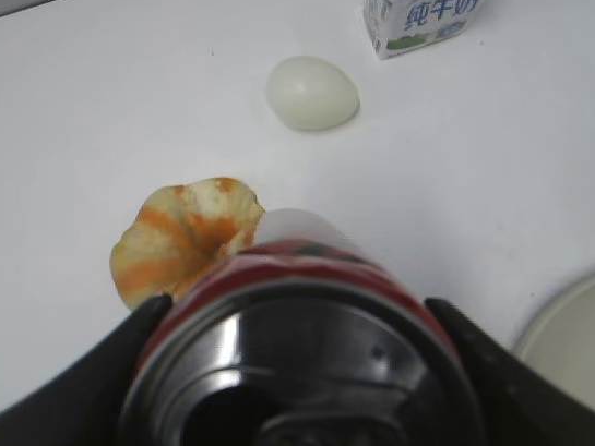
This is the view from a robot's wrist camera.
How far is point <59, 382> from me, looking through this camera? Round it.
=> ~8 centimeters
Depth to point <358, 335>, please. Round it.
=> ~8 centimeters
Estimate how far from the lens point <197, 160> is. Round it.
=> ~37 centimeters
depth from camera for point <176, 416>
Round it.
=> ~8 centimeters
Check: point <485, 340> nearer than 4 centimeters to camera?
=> no
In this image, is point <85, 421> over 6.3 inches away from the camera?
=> no
